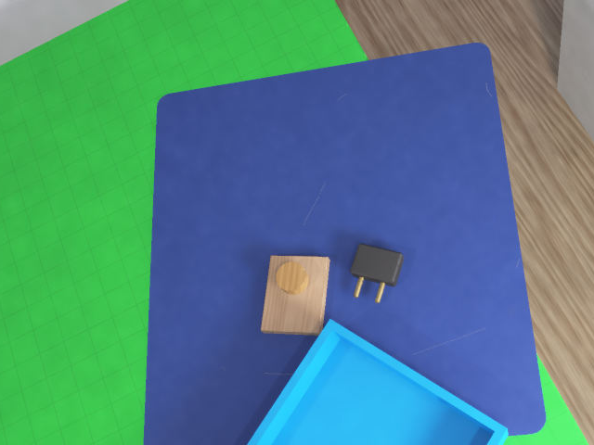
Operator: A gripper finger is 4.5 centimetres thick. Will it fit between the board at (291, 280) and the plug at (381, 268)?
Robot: Nope.
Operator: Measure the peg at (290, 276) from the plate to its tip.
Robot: 1.2 centimetres.
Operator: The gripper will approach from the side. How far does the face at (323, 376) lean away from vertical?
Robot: 89 deg.
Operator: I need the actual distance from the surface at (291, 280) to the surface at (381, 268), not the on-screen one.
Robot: 7.6 centimetres.
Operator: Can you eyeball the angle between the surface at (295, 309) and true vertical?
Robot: 90 deg.
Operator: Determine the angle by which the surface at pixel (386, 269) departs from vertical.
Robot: 90 deg.
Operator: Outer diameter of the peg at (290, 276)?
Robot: 2.6 centimetres.
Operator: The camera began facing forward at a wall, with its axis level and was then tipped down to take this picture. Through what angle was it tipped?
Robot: 63 deg.
